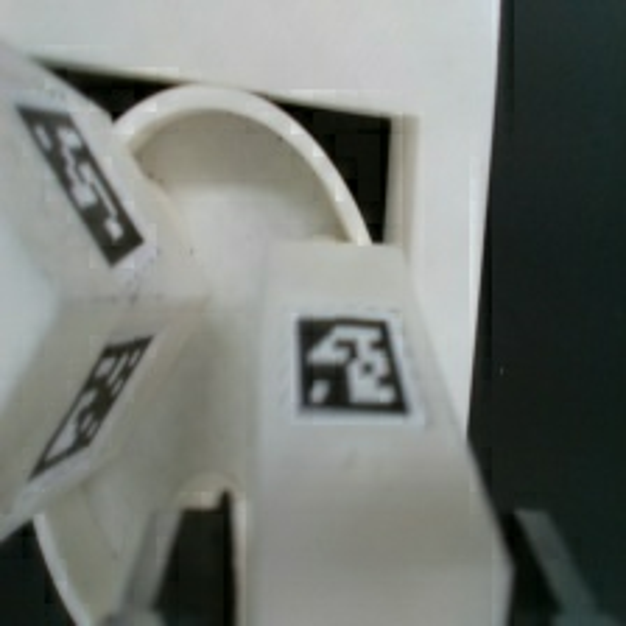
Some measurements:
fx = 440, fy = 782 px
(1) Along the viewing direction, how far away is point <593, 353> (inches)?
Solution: 6.4
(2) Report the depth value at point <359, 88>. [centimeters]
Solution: 11.5
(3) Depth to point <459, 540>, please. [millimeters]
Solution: 64
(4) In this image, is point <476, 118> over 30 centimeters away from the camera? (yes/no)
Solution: No.
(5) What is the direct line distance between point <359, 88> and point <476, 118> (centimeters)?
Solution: 3.2
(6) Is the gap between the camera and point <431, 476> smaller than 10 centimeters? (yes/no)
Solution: Yes.
